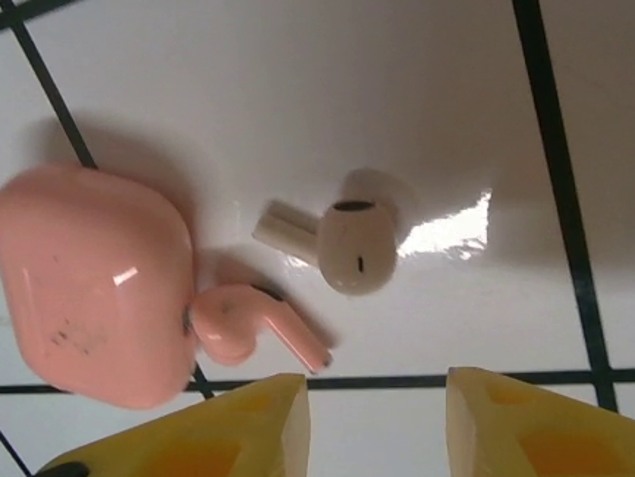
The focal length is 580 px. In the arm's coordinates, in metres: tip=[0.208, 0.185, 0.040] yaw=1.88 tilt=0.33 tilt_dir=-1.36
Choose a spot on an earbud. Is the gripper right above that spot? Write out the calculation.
Earbud: at (228, 313)
Spot straight below the gripper: (422, 295)
Offset right in the image ≈ -0.039 m
Offset up in the image ≈ -0.005 m
Image right, in the arm's axes = (cos(yaw), sin(yaw)) = (cos(1.88), sin(1.88)) = (-0.304, 0.953)
Image up, in the arm's axes = (-sin(yaw), cos(yaw)) = (-0.953, -0.304)
Move = offset right × image right + offset up × image up = -0.039 × (-0.304, 0.953) + (-0.005) × (-0.953, -0.304) = (0.017, -0.036) m
Target = tip + move = (0.208, 0.185) + (0.017, -0.036) = (0.225, 0.149) m
Distance to move = √(0.017² + (-0.036)²) = 0.040 m
Lined up (within 0.02 m)? 0.040 ≥ 0.02, so no
